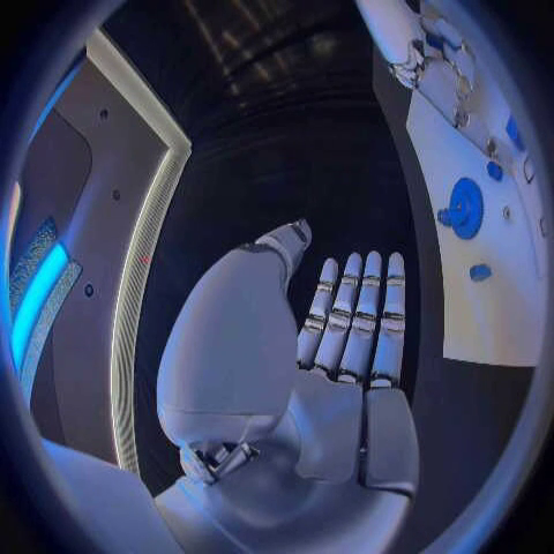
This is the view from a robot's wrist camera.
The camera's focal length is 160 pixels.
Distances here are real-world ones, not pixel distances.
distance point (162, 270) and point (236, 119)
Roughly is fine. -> Approximately 132 cm
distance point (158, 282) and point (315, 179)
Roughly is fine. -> Approximately 130 cm
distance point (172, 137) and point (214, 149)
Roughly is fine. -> Approximately 64 cm
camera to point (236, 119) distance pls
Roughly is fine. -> Approximately 120 cm
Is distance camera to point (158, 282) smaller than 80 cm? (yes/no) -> No
